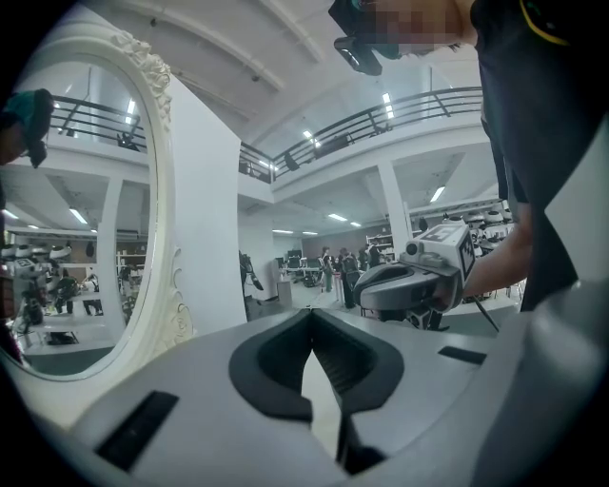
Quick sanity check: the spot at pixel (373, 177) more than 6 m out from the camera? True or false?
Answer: False
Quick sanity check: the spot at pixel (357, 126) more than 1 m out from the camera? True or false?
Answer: True
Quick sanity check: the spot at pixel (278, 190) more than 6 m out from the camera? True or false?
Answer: False
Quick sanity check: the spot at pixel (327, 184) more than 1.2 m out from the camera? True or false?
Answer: True
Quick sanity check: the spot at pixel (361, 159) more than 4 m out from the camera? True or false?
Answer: False
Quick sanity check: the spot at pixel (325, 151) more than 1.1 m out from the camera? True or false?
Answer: True
